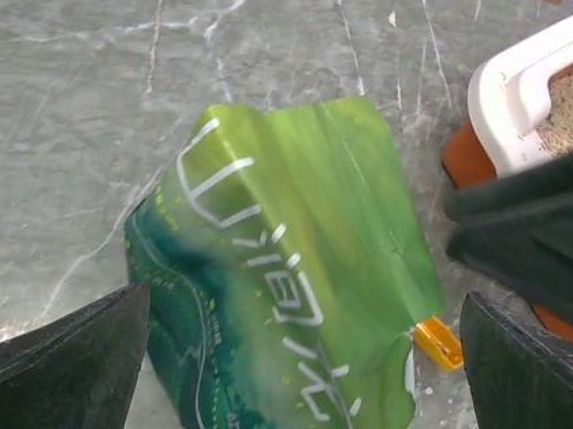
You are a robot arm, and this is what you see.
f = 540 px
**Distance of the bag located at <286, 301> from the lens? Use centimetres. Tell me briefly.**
22.9 centimeters.

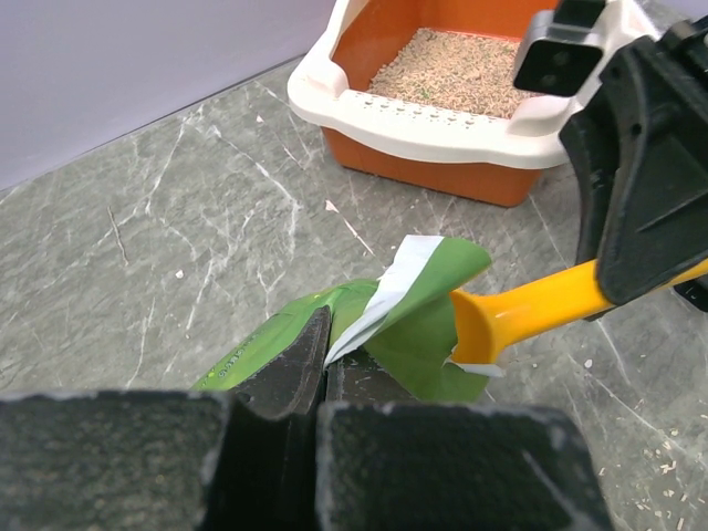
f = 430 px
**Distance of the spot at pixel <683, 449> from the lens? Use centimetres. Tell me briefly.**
31.5 centimeters.

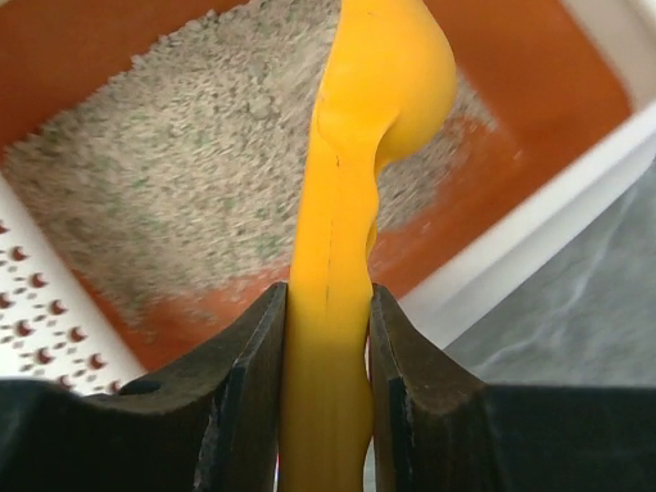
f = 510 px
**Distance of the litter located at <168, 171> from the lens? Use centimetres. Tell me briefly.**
33.4 centimeters.

